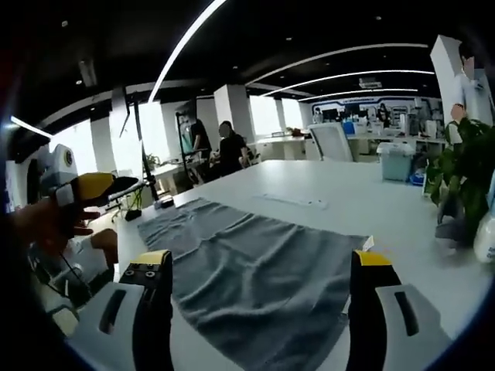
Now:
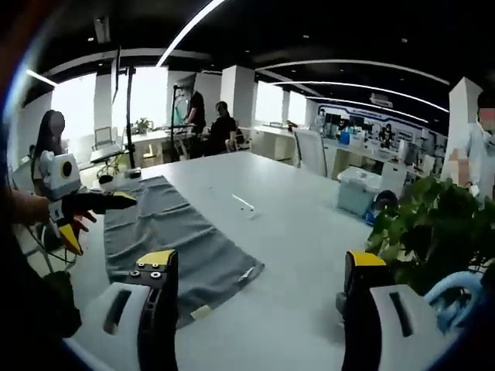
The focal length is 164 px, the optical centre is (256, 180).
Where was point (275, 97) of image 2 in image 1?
[269, 108]
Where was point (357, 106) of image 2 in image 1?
[348, 95]
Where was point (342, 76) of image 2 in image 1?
[328, 70]
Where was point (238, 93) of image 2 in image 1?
[235, 112]
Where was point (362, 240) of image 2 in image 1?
[419, 195]
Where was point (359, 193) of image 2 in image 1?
[400, 159]
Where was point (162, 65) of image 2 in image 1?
[154, 99]
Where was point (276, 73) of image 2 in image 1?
[265, 83]
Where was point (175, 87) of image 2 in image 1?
[178, 114]
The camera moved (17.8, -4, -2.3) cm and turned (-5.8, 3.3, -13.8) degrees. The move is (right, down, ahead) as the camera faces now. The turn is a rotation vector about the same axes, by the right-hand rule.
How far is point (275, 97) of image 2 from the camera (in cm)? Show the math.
In image 1: (269, 108)
Lens distortion: too large to triangulate
Depth by eye ~ 558.8 cm
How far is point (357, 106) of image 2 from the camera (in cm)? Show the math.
In image 1: (348, 95)
Lens distortion: too large to triangulate
Depth by eye ~ 524.7 cm
